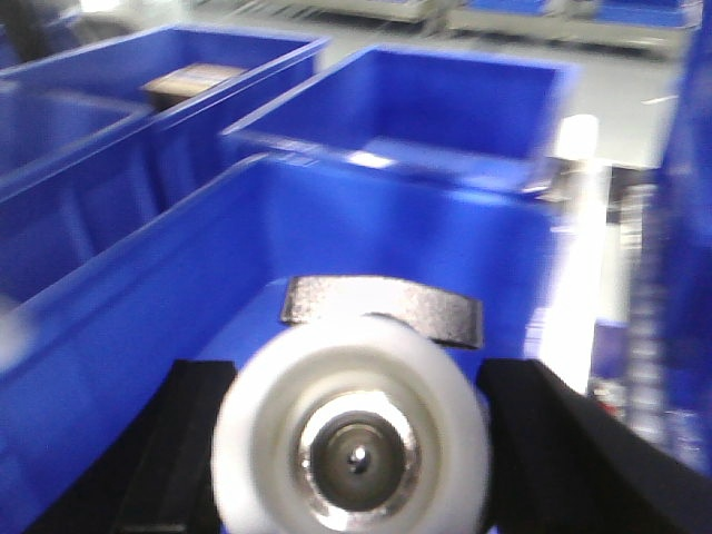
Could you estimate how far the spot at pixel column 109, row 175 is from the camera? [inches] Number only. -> 23.3
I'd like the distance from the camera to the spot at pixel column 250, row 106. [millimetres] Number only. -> 804
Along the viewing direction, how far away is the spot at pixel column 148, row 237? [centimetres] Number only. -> 43.5
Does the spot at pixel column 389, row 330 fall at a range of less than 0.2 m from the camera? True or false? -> true
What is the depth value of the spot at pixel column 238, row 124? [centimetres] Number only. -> 64.1
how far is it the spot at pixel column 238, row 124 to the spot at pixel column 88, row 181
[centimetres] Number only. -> 17.4
